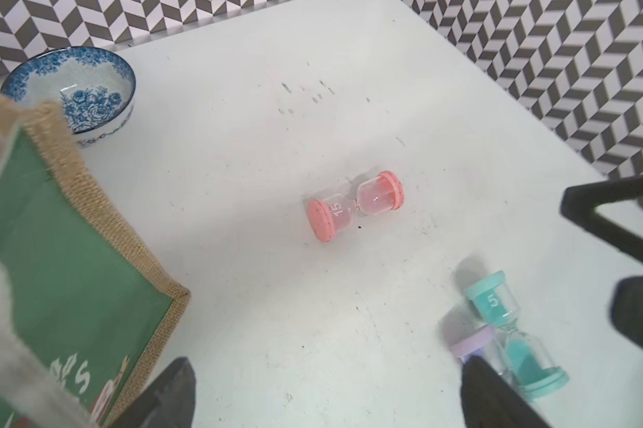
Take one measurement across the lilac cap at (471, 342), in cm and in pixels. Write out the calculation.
True span: about 4.5 cm
Opposite edges: (453, 354), (494, 330)
Span in pixels = sqrt((494 - 453)^2 + (354 - 330)^2) = 48 px
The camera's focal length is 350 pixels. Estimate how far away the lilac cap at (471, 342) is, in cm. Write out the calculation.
Distance = focal length * true span / span in pixels = 350 * 4.5 / 48 = 32.8 cm
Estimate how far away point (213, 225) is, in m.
0.367
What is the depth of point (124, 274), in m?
0.228
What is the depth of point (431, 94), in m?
0.535
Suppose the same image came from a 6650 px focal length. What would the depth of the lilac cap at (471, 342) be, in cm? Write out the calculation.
Distance = focal length * true span / span in pixels = 6650 * 4.5 / 48 = 623.4 cm
